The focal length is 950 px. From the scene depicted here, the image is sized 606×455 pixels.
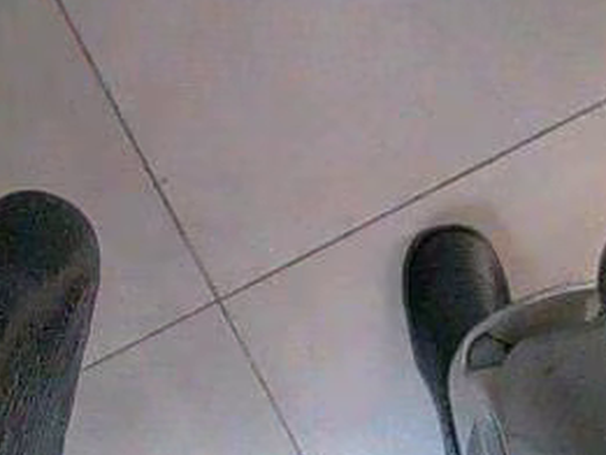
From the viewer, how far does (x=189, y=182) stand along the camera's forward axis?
63.5cm

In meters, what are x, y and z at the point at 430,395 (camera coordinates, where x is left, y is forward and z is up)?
(-0.087, 0.646, -0.114)

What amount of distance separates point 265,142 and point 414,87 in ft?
0.344

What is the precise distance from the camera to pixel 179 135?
632 mm

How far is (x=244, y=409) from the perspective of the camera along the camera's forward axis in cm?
65.2

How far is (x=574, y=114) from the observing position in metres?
0.612

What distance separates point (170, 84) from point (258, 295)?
154 mm

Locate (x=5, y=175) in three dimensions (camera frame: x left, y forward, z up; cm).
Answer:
(20.3, 64.4, 3.6)

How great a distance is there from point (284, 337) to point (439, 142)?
0.168 m

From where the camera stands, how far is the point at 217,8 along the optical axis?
62.0 cm

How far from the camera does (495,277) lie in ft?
2.025

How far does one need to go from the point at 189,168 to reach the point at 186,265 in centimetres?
6.6

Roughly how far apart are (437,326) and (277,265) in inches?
4.49

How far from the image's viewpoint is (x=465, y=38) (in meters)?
0.611

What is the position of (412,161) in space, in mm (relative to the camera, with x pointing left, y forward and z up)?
(-73, 623, 44)

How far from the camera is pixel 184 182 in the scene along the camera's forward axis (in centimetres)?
63.5

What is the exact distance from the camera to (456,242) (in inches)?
24.25

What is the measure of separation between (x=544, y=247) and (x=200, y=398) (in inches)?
9.98
